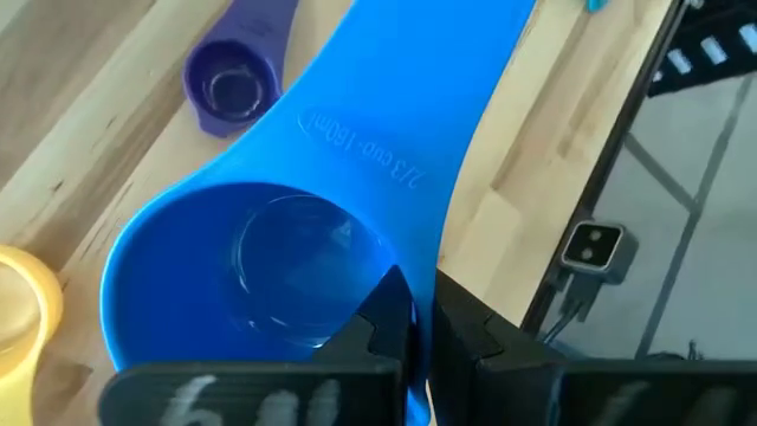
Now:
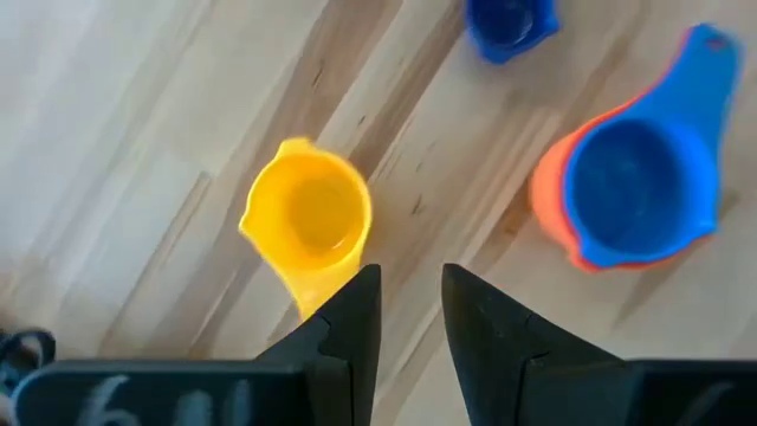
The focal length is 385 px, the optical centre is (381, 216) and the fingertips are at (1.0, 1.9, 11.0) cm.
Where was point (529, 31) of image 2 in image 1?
[257, 105]
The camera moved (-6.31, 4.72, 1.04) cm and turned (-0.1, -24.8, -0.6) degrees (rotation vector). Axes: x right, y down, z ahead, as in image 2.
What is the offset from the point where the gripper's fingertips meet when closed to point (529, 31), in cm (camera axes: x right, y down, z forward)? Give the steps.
Match in image 1: (257, 105)
Lens distortion: small
Without the rotation = (257, 105) rotated by (0.1, 24.8, 0.6) degrees = (429, 108)
Disparity in x = 429 − 529 = -100 px
Pixels from centre = 429 − 381 = 48 px
Depth = (focal length × move right − pixels from centre × move ahead) / disparity = (385 × (-6.31) − 48 × 1.04) / (-100) = (-2429.35 − 49.92) / (-100) = -2479.27 / (-100) = 24.8 cm
Right of the camera ≈ 9.7 cm
Down from the camera ≈ -12.1 cm
From the fingertips = (right, down, depth) − fingertips = (9.7, -12.1, 24.8) − (1.0, 1.9, 11.0) = (8.7, -14.0, 13.8) cm
Would the fingertips close on that exact spot? no
